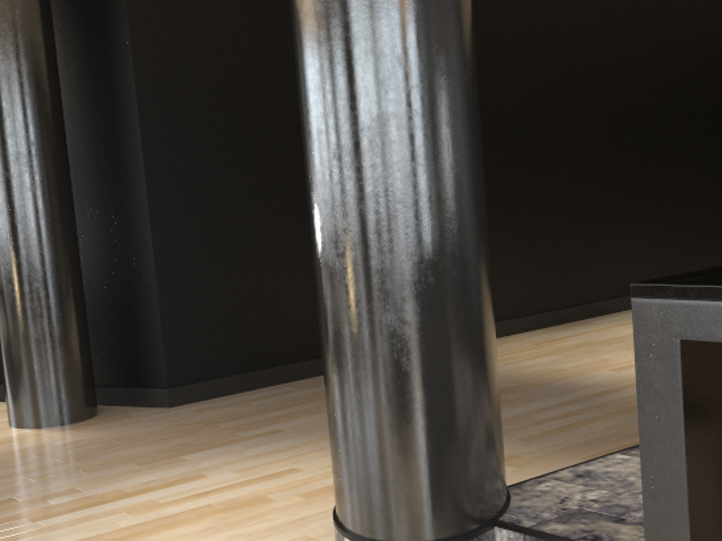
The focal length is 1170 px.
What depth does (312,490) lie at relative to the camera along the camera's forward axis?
5111 mm

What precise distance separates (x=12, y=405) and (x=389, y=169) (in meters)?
4.37

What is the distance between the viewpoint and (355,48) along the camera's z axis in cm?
345

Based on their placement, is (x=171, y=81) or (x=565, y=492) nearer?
(x=565, y=492)

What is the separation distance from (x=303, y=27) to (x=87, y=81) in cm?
407

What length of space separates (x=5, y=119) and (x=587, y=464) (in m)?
4.19

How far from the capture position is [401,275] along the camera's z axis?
3.50 m

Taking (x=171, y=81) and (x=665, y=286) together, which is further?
(x=171, y=81)

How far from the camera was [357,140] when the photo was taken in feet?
11.4

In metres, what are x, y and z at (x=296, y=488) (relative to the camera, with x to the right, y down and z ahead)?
(-0.29, 0.97, 5.15)

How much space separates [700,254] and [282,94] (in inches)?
183

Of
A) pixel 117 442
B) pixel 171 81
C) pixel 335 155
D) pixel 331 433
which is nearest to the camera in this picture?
pixel 335 155

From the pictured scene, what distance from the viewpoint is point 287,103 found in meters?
7.86

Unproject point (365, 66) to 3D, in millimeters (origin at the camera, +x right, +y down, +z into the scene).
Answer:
(13, -595, 3451)

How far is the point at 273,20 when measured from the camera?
7.78 metres

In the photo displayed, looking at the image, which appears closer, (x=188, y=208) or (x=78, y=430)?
(x=78, y=430)

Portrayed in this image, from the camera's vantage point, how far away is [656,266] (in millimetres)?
10260

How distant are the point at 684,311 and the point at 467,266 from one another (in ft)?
3.81

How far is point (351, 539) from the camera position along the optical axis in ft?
12.1

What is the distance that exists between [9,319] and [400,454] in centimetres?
410

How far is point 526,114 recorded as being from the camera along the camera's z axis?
9.25 m

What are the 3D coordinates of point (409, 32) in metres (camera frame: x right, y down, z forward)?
(0.14, -0.70, 3.46)

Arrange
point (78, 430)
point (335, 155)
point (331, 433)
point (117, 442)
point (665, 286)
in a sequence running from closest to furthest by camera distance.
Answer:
point (665, 286) → point (335, 155) → point (331, 433) → point (117, 442) → point (78, 430)
